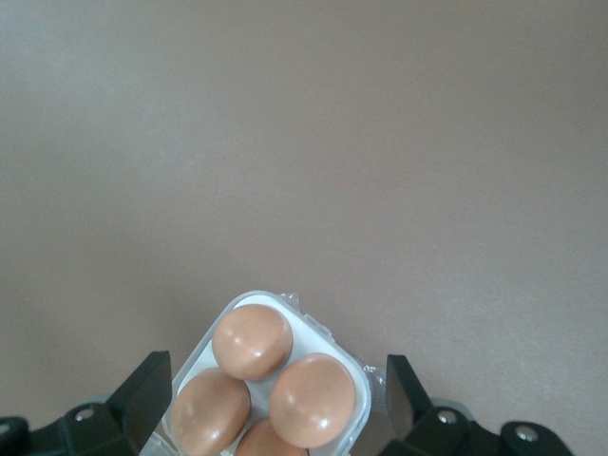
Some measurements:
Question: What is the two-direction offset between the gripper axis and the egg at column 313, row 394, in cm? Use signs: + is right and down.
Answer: [1.5, 2.4]

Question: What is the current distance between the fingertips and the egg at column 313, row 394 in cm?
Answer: 3.1

